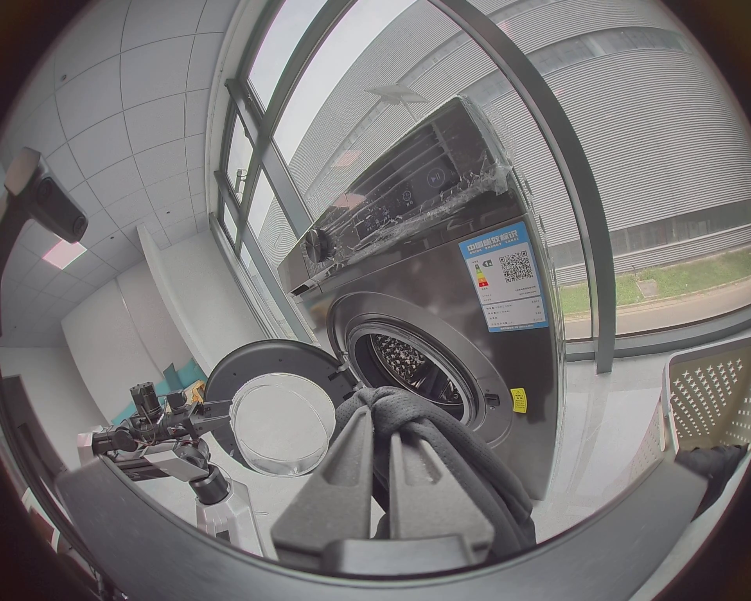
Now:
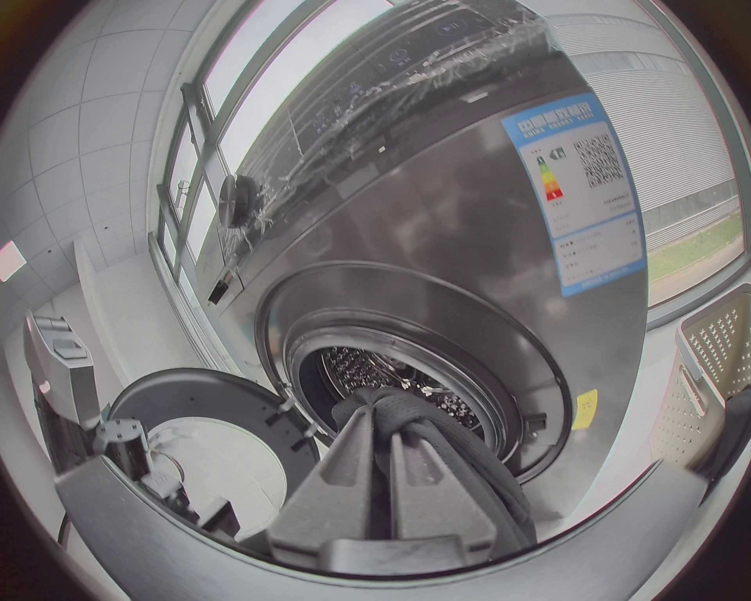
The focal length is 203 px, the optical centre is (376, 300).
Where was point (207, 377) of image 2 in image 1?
[290, 345]
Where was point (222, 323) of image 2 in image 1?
[300, 307]
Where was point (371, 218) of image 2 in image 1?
[396, 278]
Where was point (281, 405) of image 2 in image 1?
[339, 367]
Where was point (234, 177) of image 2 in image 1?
[313, 230]
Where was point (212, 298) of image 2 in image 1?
[295, 292]
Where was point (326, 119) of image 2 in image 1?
[371, 224]
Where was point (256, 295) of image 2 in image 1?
[330, 298]
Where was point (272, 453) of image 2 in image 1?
[329, 399]
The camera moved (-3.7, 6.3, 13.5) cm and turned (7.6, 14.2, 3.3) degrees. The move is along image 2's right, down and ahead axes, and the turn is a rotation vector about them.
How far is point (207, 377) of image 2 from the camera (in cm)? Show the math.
Match in image 1: (290, 345)
Lens distortion: too large to triangulate
Estimated depth: about 26.9 cm
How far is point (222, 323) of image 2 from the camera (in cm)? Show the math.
Match in image 1: (300, 307)
Lens distortion: too large to triangulate
Estimated depth: about 35.2 cm
